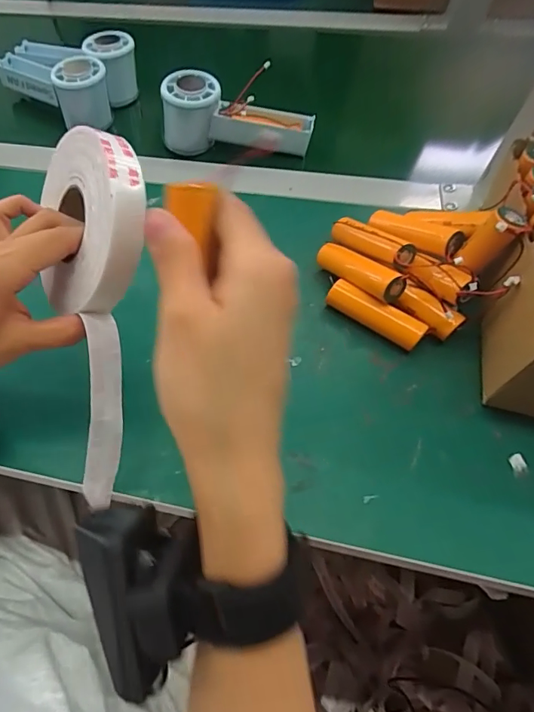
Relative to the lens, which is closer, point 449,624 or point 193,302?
point 193,302

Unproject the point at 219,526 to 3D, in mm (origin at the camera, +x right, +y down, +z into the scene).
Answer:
(-19, 60, 158)

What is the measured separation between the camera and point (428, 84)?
2.310 feet

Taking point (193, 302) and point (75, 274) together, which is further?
point (75, 274)

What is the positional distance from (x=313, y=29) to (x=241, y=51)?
0.11 m

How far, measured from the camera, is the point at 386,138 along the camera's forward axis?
0.77m

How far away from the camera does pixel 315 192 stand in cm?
44.6

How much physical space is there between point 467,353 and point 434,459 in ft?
0.29

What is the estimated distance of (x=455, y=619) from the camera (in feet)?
2.38

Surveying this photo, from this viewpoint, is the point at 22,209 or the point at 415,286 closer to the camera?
the point at 22,209

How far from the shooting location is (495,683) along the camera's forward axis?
0.71 meters

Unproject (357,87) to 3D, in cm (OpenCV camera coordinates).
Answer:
(11.9, -40.1, 71.5)

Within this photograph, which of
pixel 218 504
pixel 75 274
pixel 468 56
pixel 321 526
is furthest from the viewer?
pixel 468 56

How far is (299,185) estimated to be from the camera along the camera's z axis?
1.471ft

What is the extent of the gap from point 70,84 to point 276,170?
23.1cm

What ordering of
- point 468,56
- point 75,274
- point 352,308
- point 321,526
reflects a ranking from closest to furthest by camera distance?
point 75,274 → point 321,526 → point 352,308 → point 468,56

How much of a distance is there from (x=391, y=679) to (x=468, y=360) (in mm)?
539

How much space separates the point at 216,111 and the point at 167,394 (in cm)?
37.2

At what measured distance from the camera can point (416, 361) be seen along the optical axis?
0.35m

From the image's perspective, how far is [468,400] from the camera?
0.34 metres

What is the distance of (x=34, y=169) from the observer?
427 millimetres

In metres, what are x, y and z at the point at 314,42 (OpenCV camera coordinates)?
(0.052, -0.436, 0.652)

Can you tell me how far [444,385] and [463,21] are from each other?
1.782 feet
